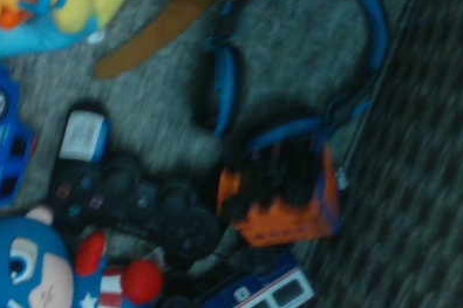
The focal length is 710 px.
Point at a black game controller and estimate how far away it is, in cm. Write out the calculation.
Location: (108, 194)
Endpoints: (52, 181), (221, 233)
Size in the image = sqrt((221 - 52)**2 + (233 - 181)**2) = 177 px
Actual size ~ 13.1 cm
Distance from the camera = focal length * actual size / size in the image = 710 * 13.1 / 177 = 52.5 cm
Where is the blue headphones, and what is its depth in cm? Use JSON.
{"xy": [217, 87], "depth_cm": 51.4}
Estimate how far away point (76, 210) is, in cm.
53.0
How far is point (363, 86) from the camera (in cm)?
57.3
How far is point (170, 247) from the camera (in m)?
0.552
